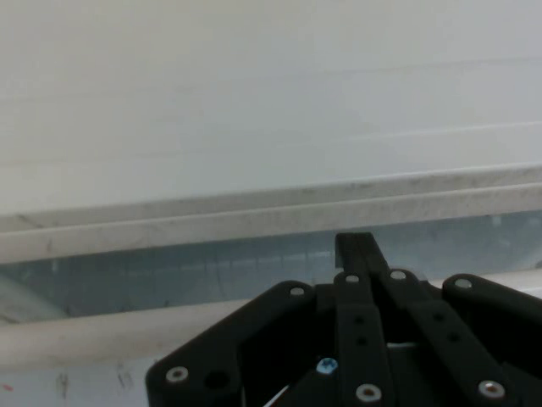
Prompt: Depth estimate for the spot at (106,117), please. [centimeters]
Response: I'd say 22.5 cm.

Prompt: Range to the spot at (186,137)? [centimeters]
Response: Looks like 22.2 cm.

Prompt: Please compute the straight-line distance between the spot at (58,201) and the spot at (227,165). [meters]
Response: Straight line: 0.070 m.

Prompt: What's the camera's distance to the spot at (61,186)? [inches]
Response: It's 8.3 in away.

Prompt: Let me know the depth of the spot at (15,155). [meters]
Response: The depth is 0.216 m.

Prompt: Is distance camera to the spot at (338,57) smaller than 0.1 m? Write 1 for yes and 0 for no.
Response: 0

